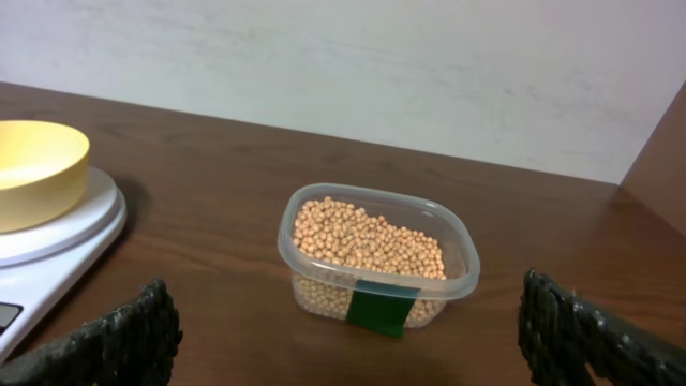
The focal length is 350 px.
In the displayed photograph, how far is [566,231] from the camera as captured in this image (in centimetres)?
48.1

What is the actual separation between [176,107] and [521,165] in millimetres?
624

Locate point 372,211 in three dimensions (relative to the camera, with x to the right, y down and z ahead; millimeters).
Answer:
(32, 20, 338)

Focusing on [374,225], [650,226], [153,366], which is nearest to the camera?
[153,366]

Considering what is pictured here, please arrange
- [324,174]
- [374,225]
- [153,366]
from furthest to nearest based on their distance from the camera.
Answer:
1. [324,174]
2. [374,225]
3. [153,366]

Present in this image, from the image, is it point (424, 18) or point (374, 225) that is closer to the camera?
point (374, 225)

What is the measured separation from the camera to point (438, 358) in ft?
0.906

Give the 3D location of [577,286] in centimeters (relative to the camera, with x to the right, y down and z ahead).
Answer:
(26.6, 10.7, 38.5)

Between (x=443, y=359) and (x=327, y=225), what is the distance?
141 millimetres

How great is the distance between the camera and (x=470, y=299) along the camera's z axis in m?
0.340

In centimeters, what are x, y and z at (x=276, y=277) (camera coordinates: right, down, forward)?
(-5.8, 7.9, 32.1)

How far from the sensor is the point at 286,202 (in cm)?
42.6

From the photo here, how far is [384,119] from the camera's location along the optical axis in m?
0.599

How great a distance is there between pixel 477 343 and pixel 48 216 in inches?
14.25

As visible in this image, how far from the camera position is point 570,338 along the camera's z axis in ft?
0.243

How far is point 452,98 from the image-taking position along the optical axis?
1.902ft

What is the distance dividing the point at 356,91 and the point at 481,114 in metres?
0.219

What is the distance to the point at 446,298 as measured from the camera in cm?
24.9

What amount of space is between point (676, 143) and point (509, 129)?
0.262m

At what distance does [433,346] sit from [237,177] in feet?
1.005

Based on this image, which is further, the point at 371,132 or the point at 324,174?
the point at 371,132

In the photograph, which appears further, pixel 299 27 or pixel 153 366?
pixel 299 27

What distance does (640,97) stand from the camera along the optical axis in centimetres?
57.6
